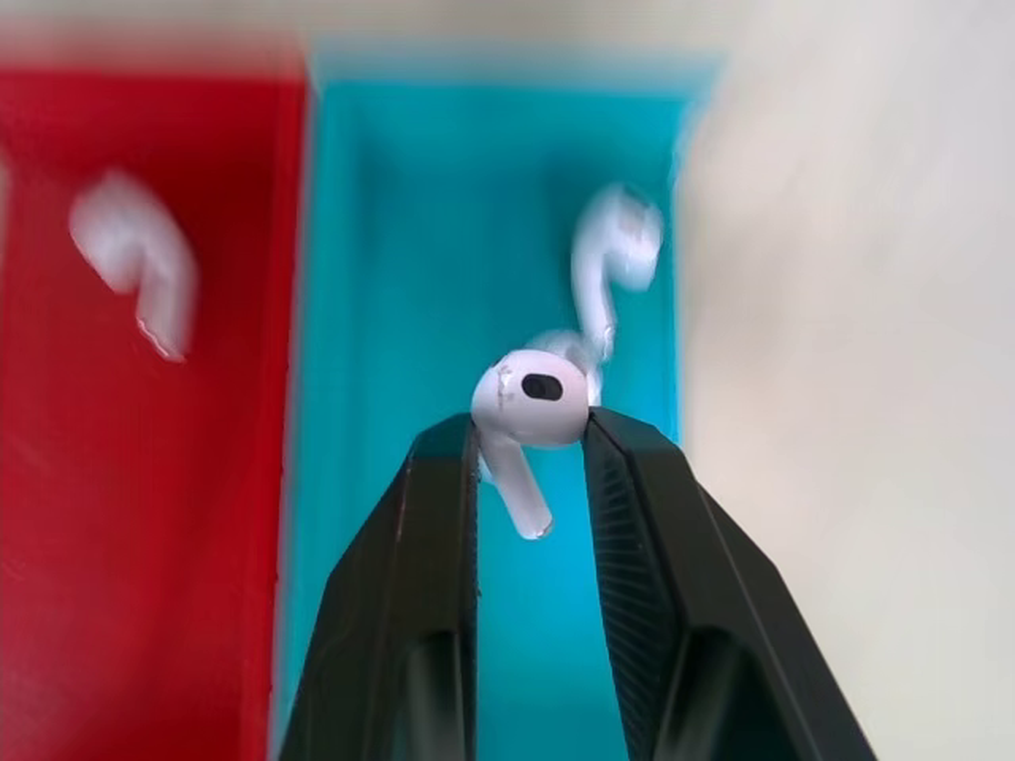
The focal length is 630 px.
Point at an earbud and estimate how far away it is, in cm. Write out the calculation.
Location: (530, 400)
Edge pixels: (501, 495), (549, 352)
Apparent span = √((549 − 501)² + (495 − 352)²) = 151 px
Physical span ≈ 2.5 cm
Distance from the camera = focal length × physical span / apparent span = 630 × 2.5 / 151 = 10.4 cm
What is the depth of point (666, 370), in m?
0.200
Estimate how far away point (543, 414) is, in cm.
9.6
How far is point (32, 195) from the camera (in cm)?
21.1
